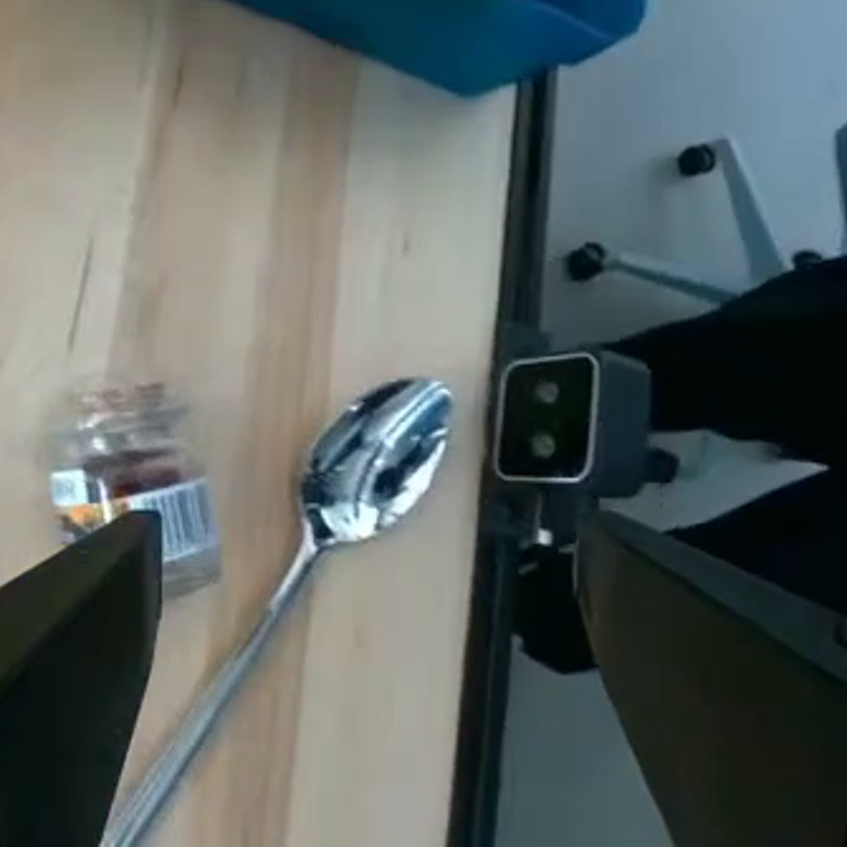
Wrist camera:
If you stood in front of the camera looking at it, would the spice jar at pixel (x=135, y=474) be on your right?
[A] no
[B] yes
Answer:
[B] yes
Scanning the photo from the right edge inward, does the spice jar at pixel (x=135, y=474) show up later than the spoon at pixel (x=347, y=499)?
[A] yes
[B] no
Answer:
[A] yes
